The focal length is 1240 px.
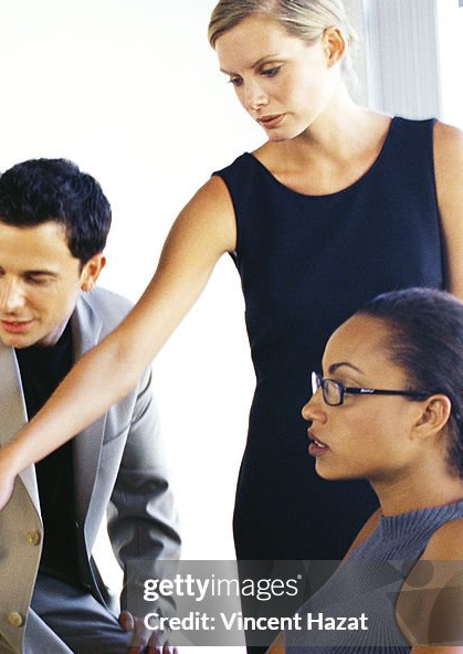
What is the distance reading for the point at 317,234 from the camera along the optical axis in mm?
2167

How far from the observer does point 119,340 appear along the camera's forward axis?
2.06m

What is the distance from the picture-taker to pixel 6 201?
7.30 ft

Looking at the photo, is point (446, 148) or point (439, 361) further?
point (446, 148)

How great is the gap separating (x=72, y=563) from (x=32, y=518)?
0.16m

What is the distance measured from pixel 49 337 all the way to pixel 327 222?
551 millimetres

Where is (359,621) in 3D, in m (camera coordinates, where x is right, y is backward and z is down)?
(0.14, -1.35, 0.32)

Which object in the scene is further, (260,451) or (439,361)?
(260,451)

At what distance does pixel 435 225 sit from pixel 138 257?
2325 millimetres

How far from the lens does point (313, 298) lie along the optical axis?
217cm

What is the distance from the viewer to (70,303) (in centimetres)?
223

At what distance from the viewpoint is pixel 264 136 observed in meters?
4.58

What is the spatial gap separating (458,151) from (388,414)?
0.73m

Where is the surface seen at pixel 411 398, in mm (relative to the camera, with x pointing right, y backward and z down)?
(213, -1475, 85)

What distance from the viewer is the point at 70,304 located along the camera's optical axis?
2233 mm

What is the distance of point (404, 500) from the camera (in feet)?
4.79

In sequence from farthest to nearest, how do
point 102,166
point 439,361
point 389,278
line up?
point 102,166
point 389,278
point 439,361

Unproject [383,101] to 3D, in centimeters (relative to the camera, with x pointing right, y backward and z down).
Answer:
(55, -455, -81)

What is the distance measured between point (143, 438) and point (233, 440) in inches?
82.5

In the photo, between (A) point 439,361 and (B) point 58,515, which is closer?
(A) point 439,361

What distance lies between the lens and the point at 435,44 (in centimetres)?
429

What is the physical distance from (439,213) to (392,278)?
0.44 ft

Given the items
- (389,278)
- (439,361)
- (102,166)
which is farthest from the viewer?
(102,166)
